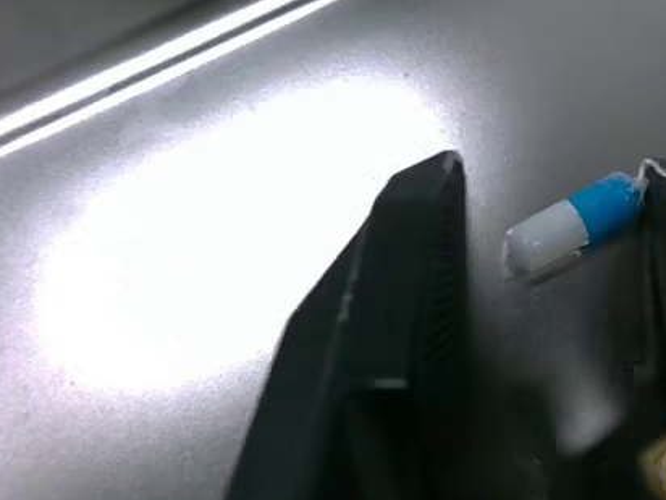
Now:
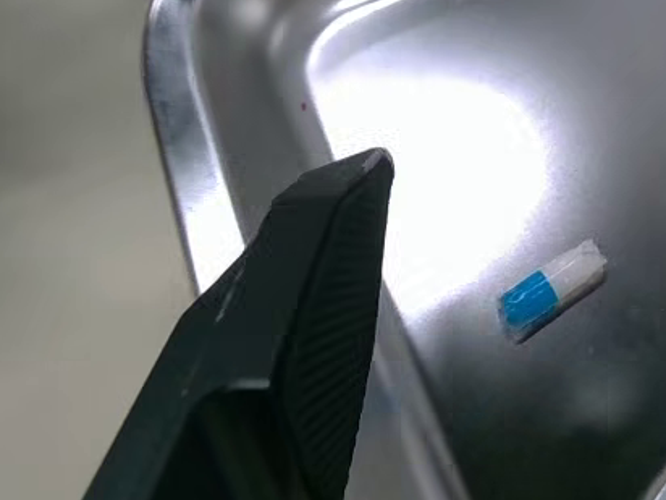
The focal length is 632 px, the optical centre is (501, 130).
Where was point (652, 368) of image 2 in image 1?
out of view
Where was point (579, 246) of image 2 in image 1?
out of view
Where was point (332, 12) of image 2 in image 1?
out of view
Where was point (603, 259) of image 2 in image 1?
out of view
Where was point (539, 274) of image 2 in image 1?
out of view
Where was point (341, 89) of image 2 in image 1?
out of view
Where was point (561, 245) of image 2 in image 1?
out of view
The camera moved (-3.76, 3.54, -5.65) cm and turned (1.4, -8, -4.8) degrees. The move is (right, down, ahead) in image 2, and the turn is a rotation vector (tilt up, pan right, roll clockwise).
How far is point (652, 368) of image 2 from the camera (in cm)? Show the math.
In image 1: out of view, so can't triangulate
Estimated depth ≈ 12.6 cm
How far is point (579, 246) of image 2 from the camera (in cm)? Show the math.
In image 1: out of view, so can't triangulate
Estimated depth ≈ 13.8 cm
